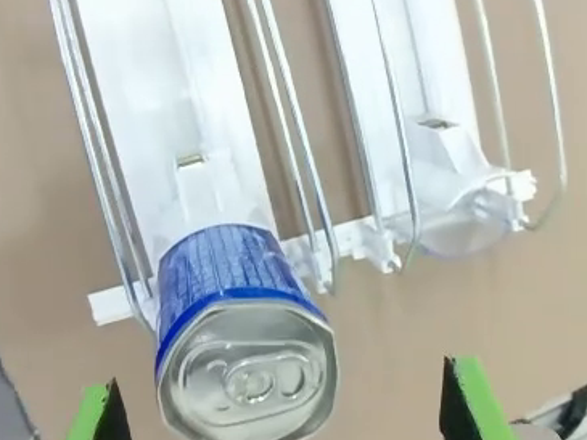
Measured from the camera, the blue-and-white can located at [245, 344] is 15.2cm away.
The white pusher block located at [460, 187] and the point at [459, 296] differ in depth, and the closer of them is the white pusher block located at [460, 187].
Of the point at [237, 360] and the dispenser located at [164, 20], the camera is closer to the point at [237, 360].
